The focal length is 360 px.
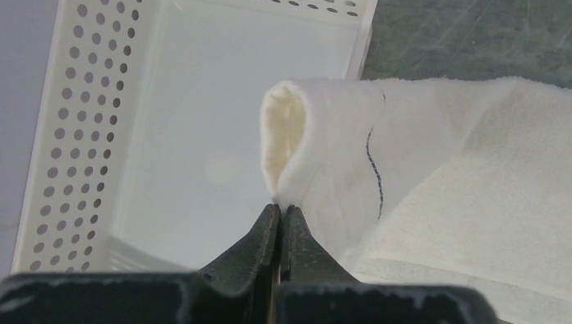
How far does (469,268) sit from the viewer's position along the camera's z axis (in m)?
0.250

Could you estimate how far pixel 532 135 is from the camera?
9.06 inches

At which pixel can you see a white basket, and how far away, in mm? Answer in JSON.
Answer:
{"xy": [69, 126], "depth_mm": 272}

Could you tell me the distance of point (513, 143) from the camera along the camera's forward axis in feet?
0.766

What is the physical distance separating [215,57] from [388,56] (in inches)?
5.62

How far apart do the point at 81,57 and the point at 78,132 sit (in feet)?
0.188

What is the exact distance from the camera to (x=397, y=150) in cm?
22.0

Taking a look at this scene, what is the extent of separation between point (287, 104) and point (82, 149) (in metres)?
0.217

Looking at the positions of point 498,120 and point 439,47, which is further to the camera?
point 439,47

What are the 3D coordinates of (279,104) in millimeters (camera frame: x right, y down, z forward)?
(-3, -23, 146)

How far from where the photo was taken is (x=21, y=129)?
0.251 metres

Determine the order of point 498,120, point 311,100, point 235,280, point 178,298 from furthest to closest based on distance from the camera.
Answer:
point 498,120 → point 311,100 → point 235,280 → point 178,298

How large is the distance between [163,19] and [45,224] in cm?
19.4

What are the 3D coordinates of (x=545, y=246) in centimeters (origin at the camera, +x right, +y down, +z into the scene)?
(18.1, 5.9, 23.6)

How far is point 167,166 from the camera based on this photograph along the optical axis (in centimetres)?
32.3

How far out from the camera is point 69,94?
26.7 cm

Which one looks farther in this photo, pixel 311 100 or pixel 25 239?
pixel 25 239

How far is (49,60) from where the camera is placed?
0.248 metres
